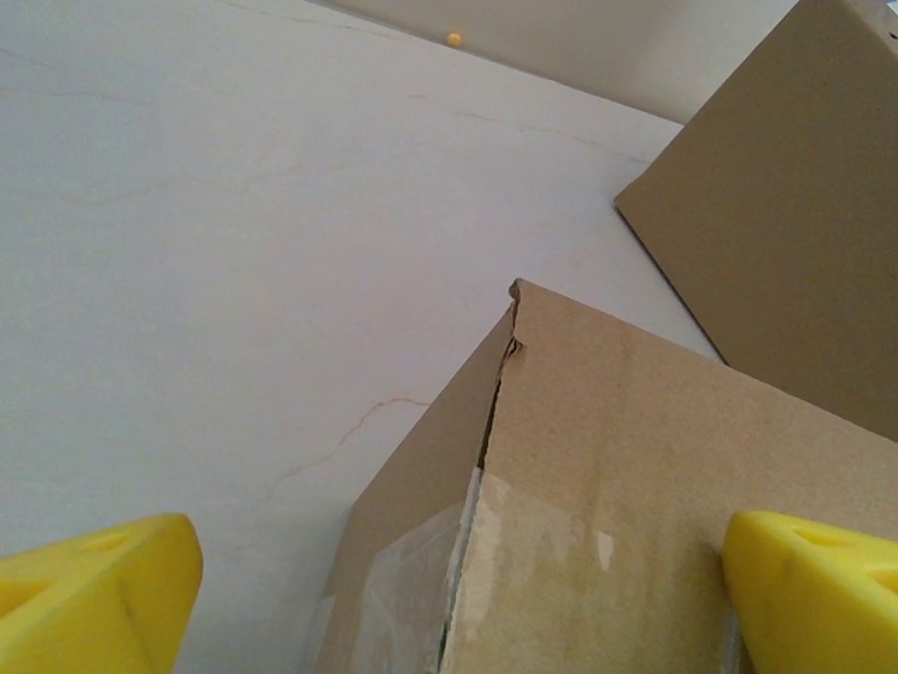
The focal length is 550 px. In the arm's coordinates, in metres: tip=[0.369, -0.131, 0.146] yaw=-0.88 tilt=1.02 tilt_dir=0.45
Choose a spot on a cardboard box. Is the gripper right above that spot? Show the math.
Cardboard box: at (538, 532)
Going straight down, the gripper lands at: (459, 541)
Offset right in the image ≈ 0.009 m
Offset up in the image ≈ 0.000 m
Image right, in the arm's axes = (cos(yaw), sin(yaw)) = (cos(-0.88), sin(-0.88)) = (0.637, -0.771)
Image up, in the arm's axes = (-sin(yaw), cos(yaw)) = (0.771, 0.637)
Move = offset right * image right + offset up * image up = 0.009 * (0.637, -0.771) + 0.000 * (0.771, 0.637) = (0.006, -0.007) m
Target = tip + move = (0.369, -0.131) + (0.006, -0.007) = (0.375, -0.138) m
Distance to move = sqrt(0.006^2 + (-0.007)^2) = 0.009 m
Lined up (within 0.02 m)? 0.009 < 0.02, so yes
